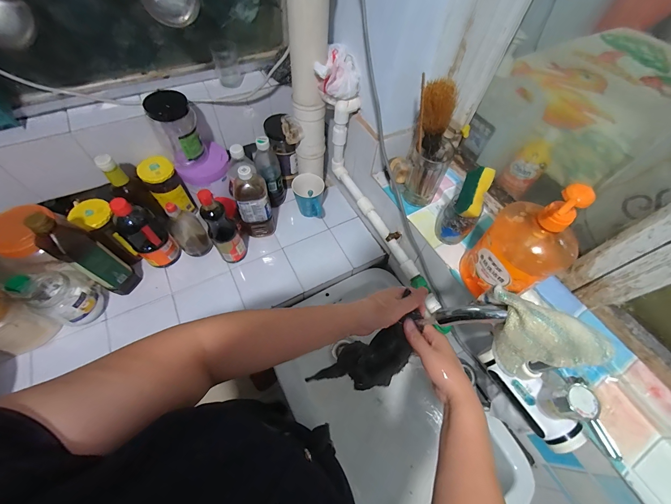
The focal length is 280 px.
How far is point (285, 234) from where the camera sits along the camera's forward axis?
2.741 feet

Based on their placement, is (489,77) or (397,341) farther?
(489,77)

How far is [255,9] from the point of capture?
67.3 cm

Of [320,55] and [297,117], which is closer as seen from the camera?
[320,55]

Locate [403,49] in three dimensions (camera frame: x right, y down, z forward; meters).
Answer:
(0.121, -0.358, 0.501)

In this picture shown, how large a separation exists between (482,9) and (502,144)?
25.5 cm

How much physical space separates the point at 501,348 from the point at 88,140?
0.886 metres

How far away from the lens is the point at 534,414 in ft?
1.463

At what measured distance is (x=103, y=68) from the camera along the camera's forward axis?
2.041 ft

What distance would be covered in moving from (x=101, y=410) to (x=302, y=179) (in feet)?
2.147

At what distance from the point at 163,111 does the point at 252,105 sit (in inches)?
8.99

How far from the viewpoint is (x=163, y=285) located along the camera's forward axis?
725mm

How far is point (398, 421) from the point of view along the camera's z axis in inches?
30.56

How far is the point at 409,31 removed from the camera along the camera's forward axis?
1.576ft

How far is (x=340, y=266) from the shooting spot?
0.780 metres

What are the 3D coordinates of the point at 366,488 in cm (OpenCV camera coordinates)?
(7.6, 57.6, 69.1)

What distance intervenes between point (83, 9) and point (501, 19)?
29.71 inches

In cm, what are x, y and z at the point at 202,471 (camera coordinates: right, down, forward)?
(-16.2, 26.7, 34.4)

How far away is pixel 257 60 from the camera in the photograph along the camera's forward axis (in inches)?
29.82

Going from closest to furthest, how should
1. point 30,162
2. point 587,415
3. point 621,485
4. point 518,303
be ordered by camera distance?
point 518,303, point 587,415, point 621,485, point 30,162

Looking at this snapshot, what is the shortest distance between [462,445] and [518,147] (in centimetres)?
58.9

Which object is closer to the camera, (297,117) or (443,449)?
(443,449)

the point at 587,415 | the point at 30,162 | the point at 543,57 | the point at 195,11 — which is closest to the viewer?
the point at 587,415
